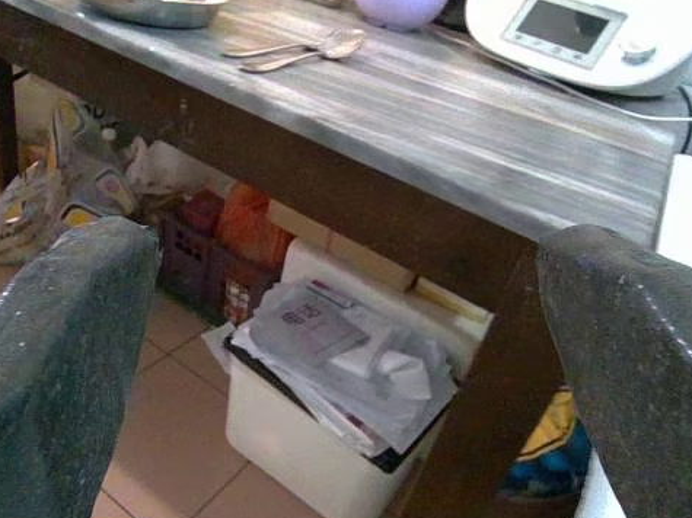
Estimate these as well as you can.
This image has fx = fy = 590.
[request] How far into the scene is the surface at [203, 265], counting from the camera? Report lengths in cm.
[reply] 122.5 centimeters from the camera.
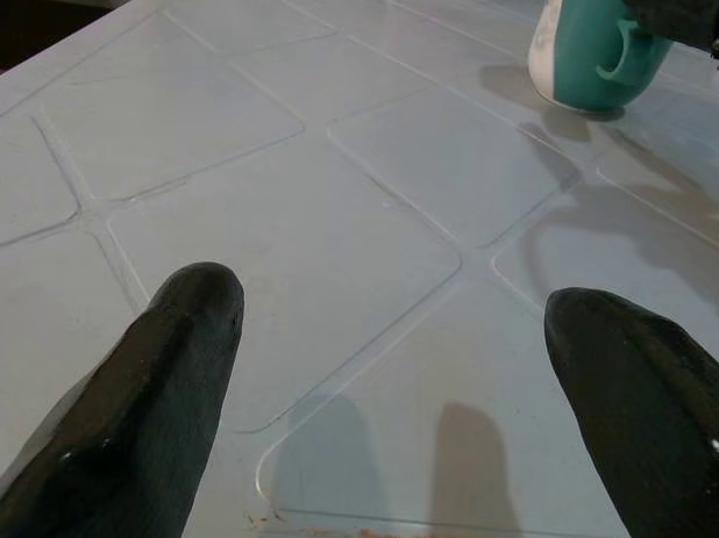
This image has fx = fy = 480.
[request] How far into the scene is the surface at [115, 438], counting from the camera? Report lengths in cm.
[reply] 5.7 centimeters from the camera.
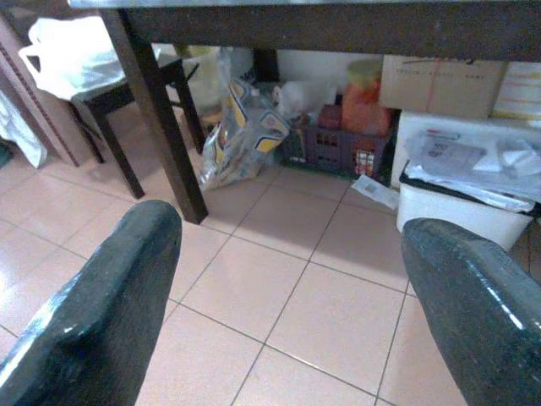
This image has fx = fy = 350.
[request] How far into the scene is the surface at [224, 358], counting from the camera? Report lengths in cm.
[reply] 84.0 centimeters from the camera.
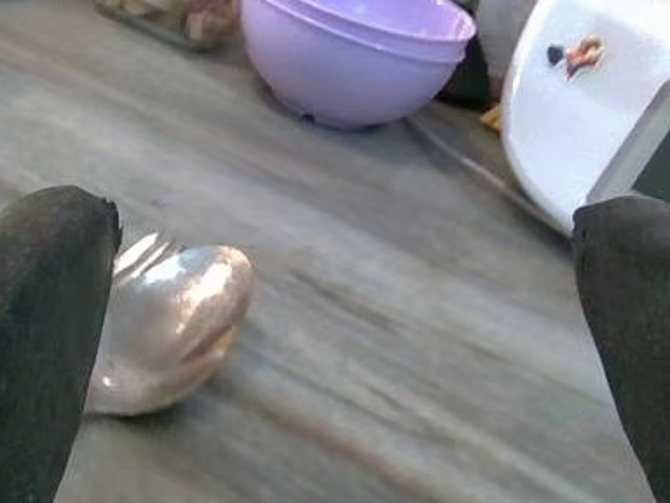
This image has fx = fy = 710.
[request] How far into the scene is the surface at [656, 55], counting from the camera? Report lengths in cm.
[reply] 38.1 centimeters from the camera.
